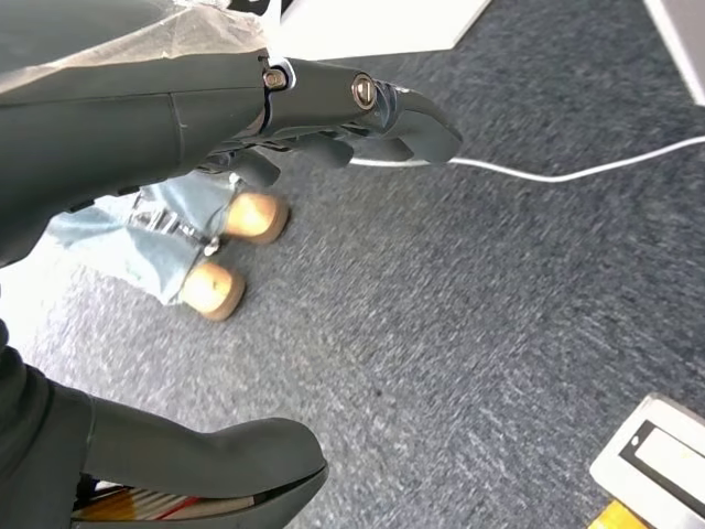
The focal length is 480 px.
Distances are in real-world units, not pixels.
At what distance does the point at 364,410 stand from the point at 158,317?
0.656 meters

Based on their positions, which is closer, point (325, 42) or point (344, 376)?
point (344, 376)

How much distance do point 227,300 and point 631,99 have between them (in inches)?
30.52

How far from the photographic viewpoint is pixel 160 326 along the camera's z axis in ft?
3.665

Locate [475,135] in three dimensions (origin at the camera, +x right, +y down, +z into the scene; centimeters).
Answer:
(21.0, -22.3, 84.1)

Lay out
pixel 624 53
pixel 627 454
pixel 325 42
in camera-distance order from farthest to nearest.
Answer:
pixel 325 42 > pixel 624 53 > pixel 627 454

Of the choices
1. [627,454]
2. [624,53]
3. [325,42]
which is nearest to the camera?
[627,454]

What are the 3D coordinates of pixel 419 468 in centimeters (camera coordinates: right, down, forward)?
(8.7, 26.8, 63.0)

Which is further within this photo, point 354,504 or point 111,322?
point 111,322

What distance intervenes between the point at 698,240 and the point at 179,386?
906 millimetres

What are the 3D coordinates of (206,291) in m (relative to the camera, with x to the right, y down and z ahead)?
(-0.308, 0.057, 0.988)

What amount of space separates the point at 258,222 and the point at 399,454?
556 mm

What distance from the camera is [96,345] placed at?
1.241 meters

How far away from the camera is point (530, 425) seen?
58.5 centimetres

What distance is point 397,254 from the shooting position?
825mm

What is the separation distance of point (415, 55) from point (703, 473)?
2.909 feet

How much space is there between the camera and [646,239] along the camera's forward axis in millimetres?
615

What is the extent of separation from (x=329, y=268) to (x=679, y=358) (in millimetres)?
542

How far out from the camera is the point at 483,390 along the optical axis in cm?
63.7

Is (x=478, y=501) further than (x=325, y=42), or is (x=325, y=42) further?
(x=325, y=42)

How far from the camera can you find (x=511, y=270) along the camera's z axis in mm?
695

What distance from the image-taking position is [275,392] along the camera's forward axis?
82.4cm

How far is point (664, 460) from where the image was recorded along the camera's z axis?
50.1 cm
